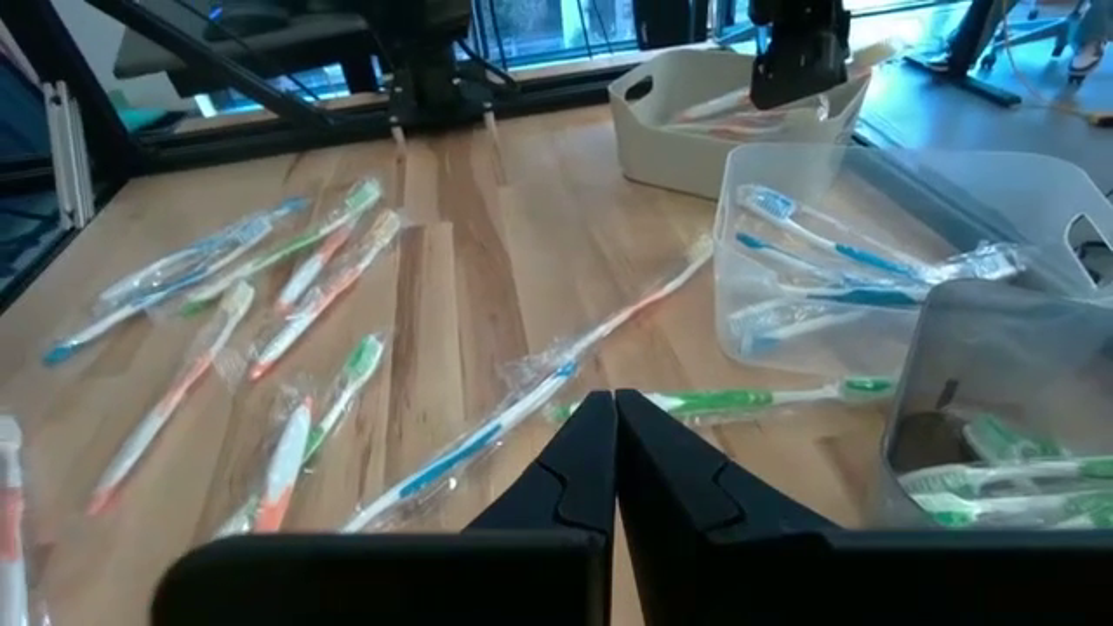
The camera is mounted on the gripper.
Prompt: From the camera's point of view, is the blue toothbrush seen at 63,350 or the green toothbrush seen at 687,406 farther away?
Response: the blue toothbrush

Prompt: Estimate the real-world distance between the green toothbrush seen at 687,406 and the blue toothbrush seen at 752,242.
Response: 14.1 centimetres

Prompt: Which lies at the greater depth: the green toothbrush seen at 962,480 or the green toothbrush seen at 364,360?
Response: the green toothbrush seen at 364,360

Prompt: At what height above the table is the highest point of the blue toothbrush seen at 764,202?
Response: 6.0 centimetres

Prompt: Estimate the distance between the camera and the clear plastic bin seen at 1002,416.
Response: 27.7 centimetres

